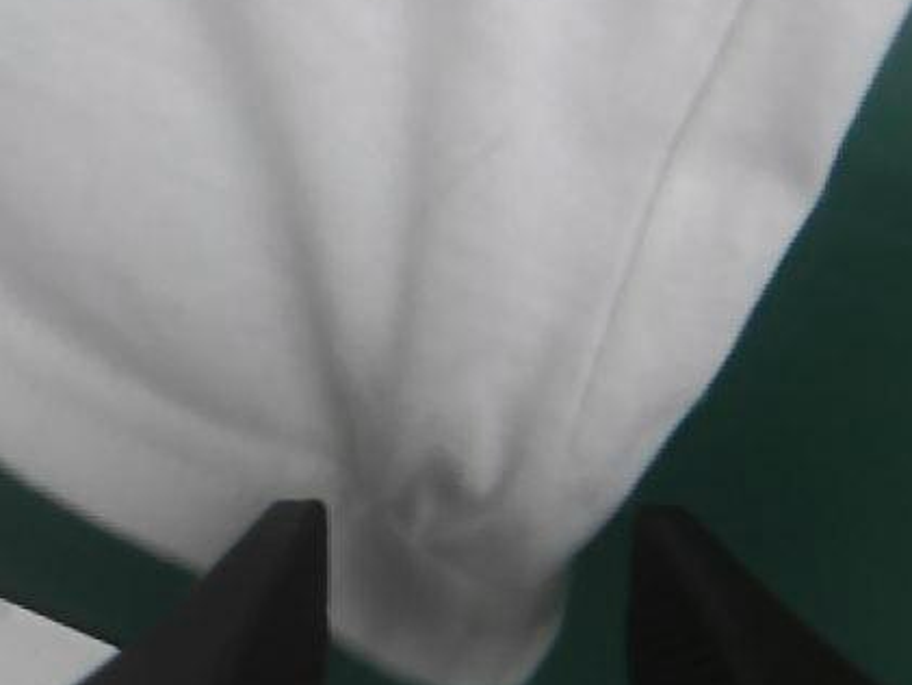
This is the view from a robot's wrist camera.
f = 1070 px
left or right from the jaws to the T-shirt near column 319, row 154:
left
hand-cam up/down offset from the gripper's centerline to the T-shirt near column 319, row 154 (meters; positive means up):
+0.047
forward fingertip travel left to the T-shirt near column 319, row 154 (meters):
0.012
